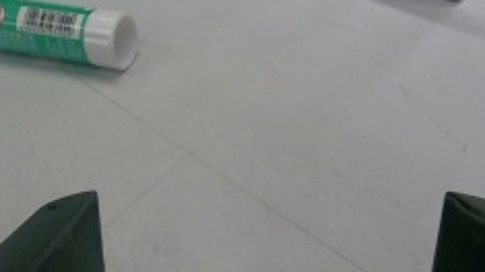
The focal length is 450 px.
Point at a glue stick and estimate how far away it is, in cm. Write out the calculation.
Location: (42, 29)
Endpoints: (30, 55), (39, 2)
Size in pixels = sqrt((39 - 30)**2 + (55 - 2)**2) = 54 px
Real size ~ 2.4 cm
Distance from the camera = focal length * real size / size in pixels = 450 * 2.4 / 54 = 20.0 cm
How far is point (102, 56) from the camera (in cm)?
20.0
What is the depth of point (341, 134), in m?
0.186
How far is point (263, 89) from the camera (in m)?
0.202
